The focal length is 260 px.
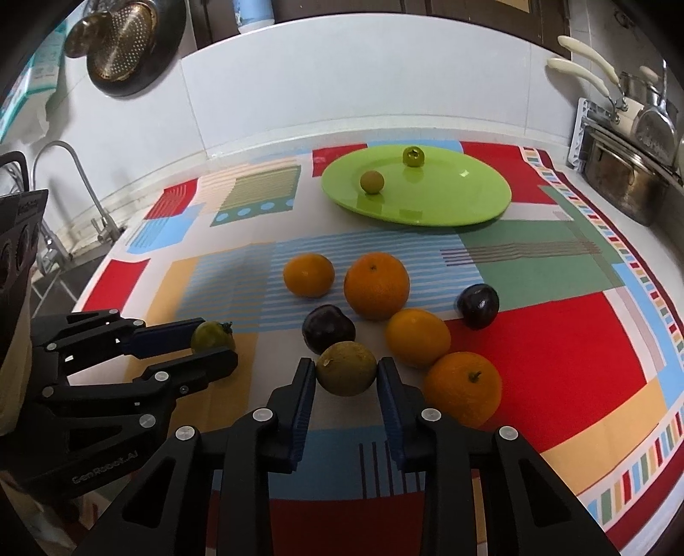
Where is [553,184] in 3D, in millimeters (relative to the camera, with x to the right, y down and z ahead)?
(329, -173, 294)

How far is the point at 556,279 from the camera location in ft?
0.574

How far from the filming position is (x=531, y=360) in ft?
0.444

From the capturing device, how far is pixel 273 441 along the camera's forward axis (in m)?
0.069

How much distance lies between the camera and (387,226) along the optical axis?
0.786 ft

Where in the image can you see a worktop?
(636, 240)

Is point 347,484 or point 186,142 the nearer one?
point 347,484

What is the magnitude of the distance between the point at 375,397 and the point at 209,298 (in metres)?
0.157

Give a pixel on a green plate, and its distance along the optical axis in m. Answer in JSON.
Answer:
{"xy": [470, 205], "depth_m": 0.236}

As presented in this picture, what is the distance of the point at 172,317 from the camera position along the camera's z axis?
19.2 centimetres

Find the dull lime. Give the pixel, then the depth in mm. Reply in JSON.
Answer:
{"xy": [346, 367], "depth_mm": 109}

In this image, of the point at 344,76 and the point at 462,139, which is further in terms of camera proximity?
the point at 462,139

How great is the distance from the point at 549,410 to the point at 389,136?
41.2cm

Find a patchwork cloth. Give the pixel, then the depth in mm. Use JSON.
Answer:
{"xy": [555, 342], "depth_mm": 139}

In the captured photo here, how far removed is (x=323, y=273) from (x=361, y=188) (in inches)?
6.04

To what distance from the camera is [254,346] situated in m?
0.167

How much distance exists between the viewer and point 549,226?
0.735 ft

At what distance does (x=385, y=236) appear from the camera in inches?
9.02

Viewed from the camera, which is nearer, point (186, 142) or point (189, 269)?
point (189, 269)

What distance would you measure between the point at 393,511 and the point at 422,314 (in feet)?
0.344

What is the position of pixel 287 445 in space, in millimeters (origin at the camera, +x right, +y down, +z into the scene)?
(-17, 45, 68)
